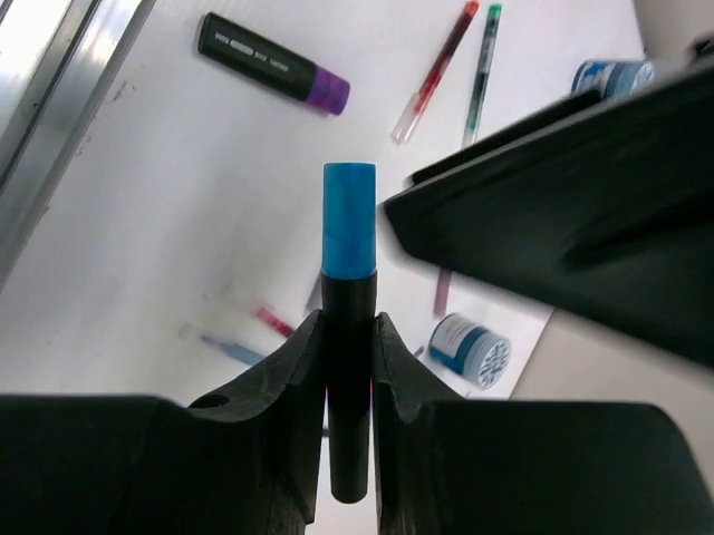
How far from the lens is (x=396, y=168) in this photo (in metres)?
0.390

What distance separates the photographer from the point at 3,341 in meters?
0.237

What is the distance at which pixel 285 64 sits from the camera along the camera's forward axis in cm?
27.6

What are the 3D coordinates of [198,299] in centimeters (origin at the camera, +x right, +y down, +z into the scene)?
(-11.8, 2.4, 30.4)

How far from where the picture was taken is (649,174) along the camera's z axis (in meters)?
0.071

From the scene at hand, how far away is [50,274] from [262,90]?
16.8cm

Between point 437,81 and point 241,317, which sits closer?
point 241,317

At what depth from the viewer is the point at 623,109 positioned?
0.069 m

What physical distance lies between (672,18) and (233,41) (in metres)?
0.694

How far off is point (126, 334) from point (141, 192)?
0.305ft

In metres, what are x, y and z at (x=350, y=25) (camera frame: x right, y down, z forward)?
(-0.012, -0.173, 0.314)

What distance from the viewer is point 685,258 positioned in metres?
0.074

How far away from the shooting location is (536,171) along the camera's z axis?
76mm

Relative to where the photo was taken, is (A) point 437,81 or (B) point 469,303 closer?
(A) point 437,81

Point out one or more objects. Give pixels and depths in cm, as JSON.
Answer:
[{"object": "blue highlighter", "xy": [349, 223], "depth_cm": 11.8}]

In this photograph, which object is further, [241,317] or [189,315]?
[241,317]

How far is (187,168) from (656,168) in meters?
0.260

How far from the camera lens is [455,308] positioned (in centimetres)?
53.2
